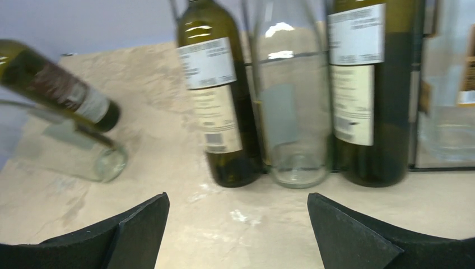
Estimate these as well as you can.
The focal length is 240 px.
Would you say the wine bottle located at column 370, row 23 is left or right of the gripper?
right
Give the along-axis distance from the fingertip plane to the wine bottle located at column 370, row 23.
12.2 cm
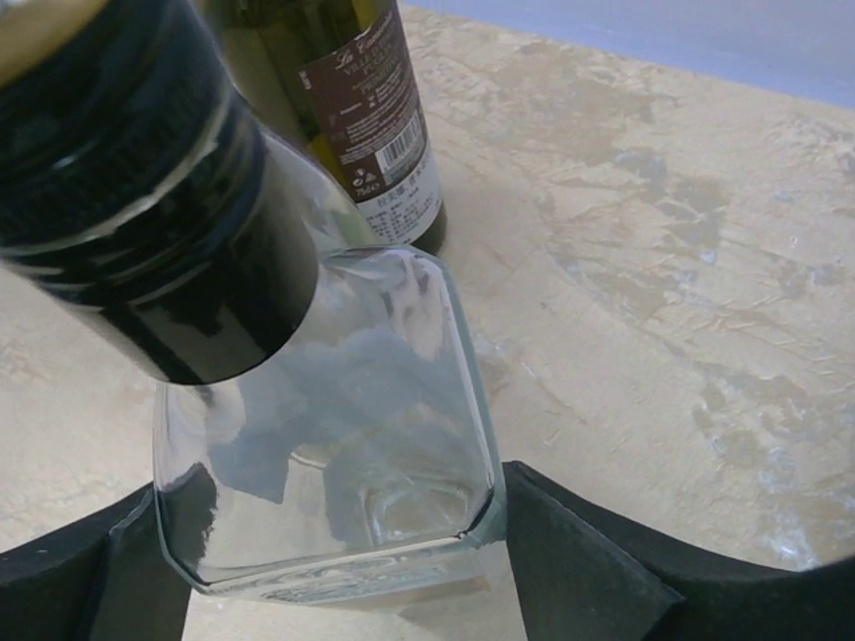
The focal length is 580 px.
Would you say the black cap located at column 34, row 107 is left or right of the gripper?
left
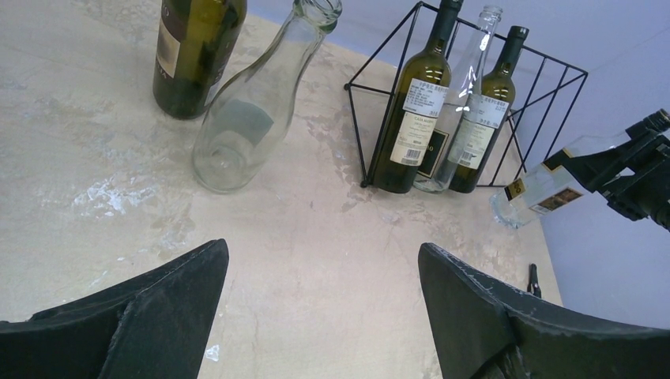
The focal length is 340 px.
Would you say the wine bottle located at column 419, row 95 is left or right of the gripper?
right
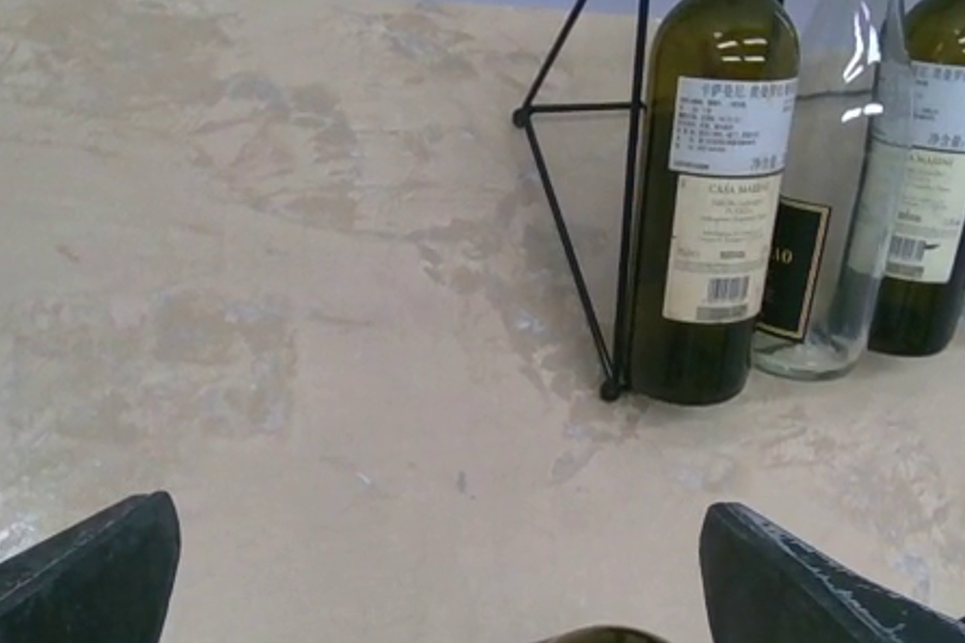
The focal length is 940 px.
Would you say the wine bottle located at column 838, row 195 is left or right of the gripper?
right
